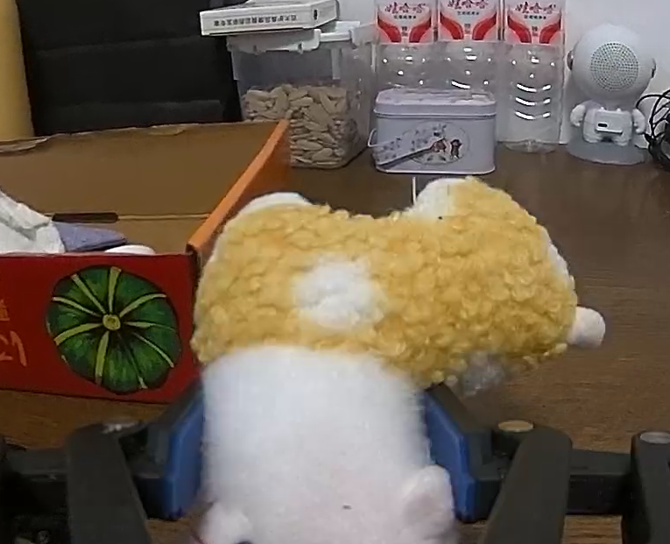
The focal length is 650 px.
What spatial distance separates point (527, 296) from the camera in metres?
0.145

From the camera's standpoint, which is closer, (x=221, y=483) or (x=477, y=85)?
(x=221, y=483)

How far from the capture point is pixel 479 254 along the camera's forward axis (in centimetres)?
14.4

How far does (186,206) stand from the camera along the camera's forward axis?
0.454 m

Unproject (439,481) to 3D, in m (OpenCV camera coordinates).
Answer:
(0.018, 0.036, 0.107)

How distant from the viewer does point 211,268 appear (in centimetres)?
14.7

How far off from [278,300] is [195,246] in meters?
0.109

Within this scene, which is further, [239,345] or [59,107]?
[59,107]

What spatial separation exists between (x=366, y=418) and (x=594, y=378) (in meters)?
0.187

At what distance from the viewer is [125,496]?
3.00 inches

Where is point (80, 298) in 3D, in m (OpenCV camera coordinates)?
(-0.100, 0.011, 0.242)

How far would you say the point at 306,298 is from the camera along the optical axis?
0.133 m

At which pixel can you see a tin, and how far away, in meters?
(433,130), 0.539 meters

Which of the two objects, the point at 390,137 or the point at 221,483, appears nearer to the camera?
the point at 221,483

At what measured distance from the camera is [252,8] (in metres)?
0.505

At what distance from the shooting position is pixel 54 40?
60.2 cm

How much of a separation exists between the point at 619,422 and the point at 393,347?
15.6 cm

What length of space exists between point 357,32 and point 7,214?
0.339 m
